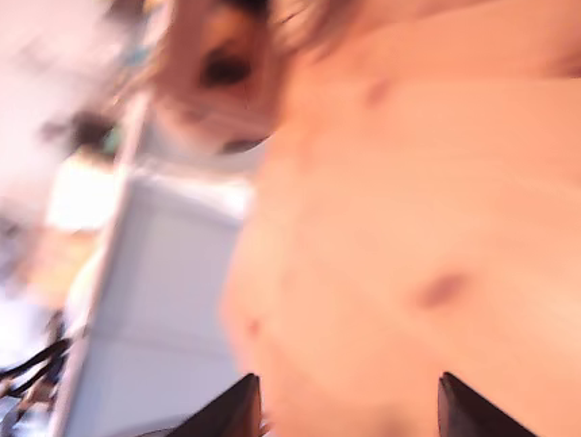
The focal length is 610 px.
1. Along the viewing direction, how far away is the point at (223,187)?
190.8 centimeters.
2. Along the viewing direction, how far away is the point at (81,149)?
224.0 centimeters.
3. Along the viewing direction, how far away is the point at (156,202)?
199.9 centimeters.
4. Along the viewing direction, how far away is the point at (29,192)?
230.2 centimeters.
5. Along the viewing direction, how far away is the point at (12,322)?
236.7 centimeters.
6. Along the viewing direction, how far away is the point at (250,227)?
80.0 centimeters.
